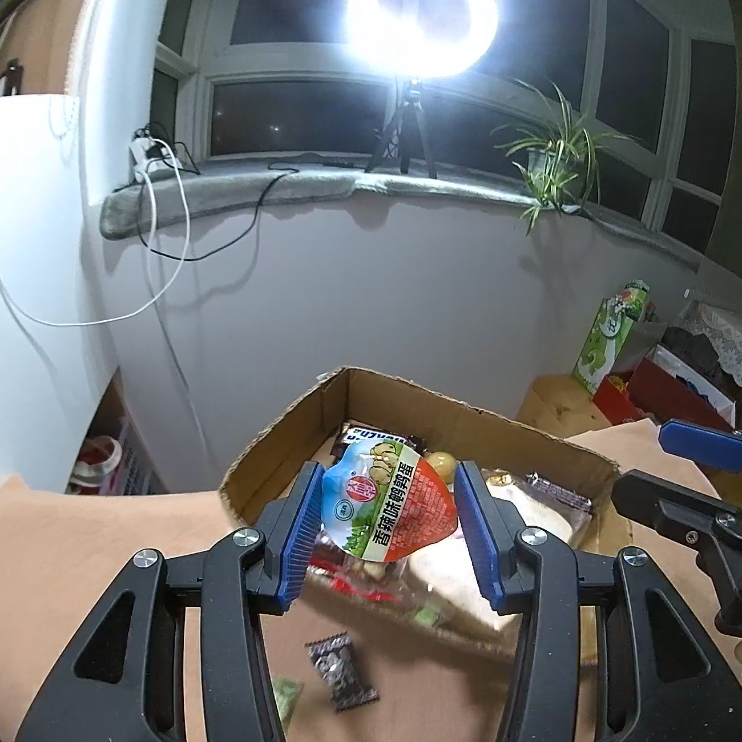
How wide should I open the fingers to get around the quail egg packet at [385, 503] in centimeters? Answer: Side to side, the width of the quail egg packet at [385, 503] is about 4.0 cm.
How far does the quail egg packet at [385, 503] lie from the point of view of this shot in centimeters? Answer: Relative to the camera, the quail egg packet at [385, 503] sits at a depth of 10.4 cm.
Is the small dark wrapper at [331, 655] or the cardboard box at [388, 403] the nearer one? Answer: When the small dark wrapper at [331, 655] and the cardboard box at [388, 403] are compared by distance to the camera, the closer is the small dark wrapper.
What is the distance between the quail egg packet at [385, 503] and the small dark wrapper at [331, 655], measured point to point in centimeters? Answer: From the quail egg packet at [385, 503] to the small dark wrapper at [331, 655] it is 14.3 cm.
